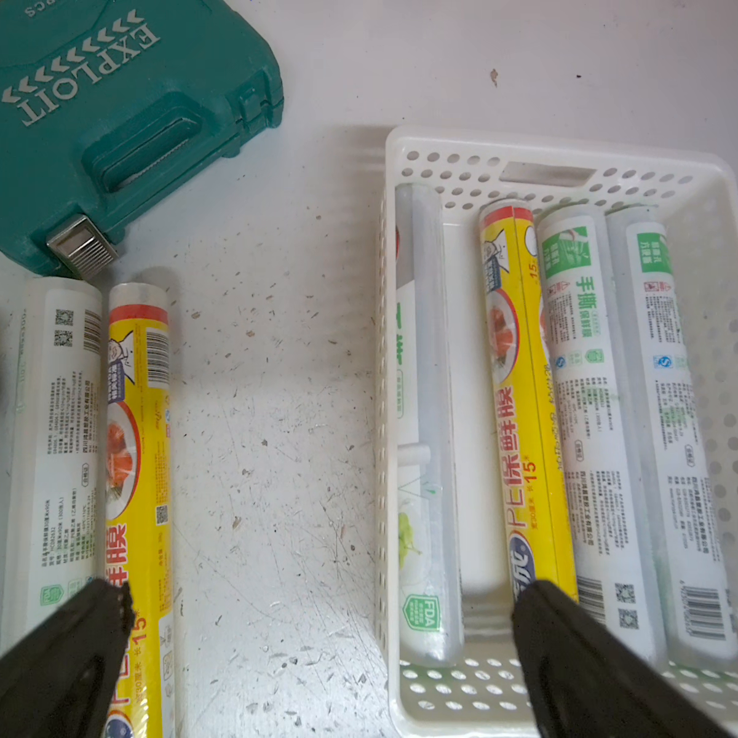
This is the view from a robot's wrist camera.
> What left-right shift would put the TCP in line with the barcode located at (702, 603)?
Right 9.4 in.
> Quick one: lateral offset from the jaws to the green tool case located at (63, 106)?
Left 7.3 in.
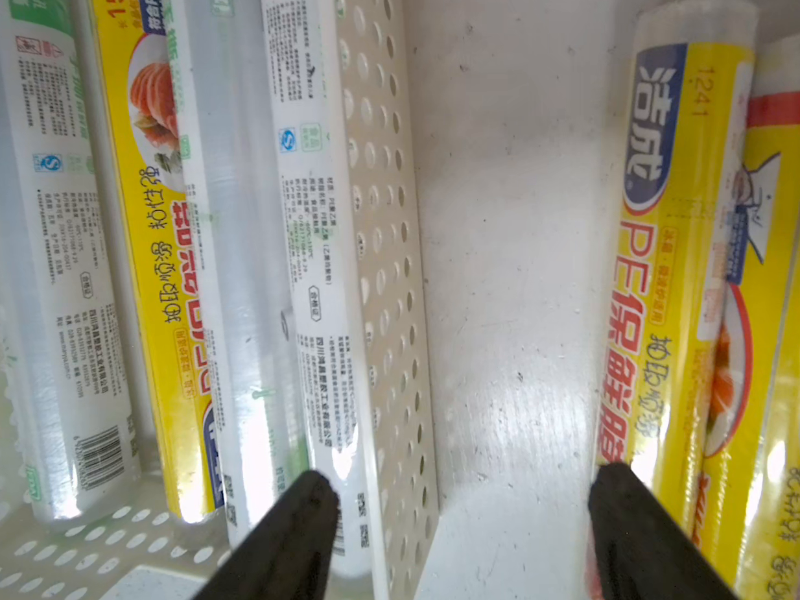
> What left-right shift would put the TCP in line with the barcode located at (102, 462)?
Left 7.9 in.
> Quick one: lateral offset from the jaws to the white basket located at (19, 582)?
Left 8.6 in.
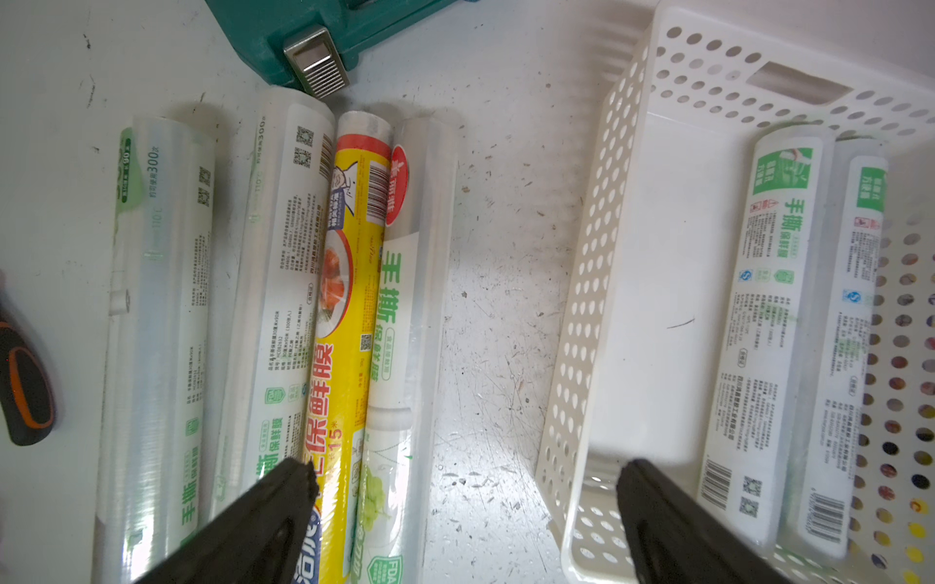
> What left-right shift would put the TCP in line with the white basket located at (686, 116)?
Right 7.4 in.
